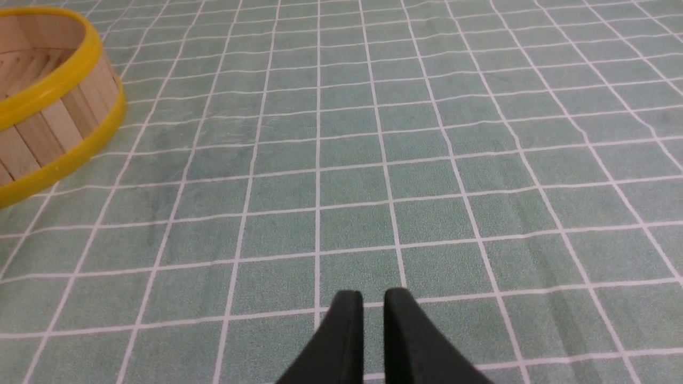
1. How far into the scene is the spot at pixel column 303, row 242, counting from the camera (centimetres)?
29.8 cm
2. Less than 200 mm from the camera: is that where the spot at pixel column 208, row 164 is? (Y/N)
N
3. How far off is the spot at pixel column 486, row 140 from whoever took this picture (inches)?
14.2 in
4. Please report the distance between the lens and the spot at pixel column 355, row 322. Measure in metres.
0.098 m
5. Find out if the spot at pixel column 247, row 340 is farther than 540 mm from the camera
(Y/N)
N
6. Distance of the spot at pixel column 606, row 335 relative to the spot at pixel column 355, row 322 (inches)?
7.5 in
